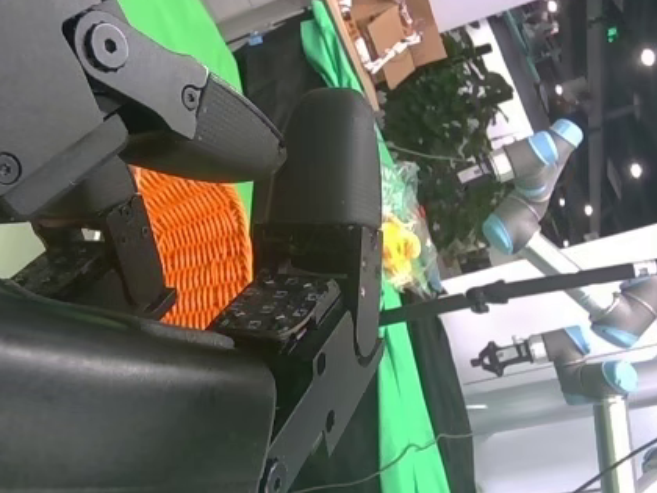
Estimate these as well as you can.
pixel (154, 125) depth (millimeters) ... 98
pixel (499, 182) camera distance (millimeters) ... 1350
depth reading for pixel (213, 144) (millimeters) ... 108
distance from pixel (202, 302) to pixel (499, 182) (millimeters) ... 978
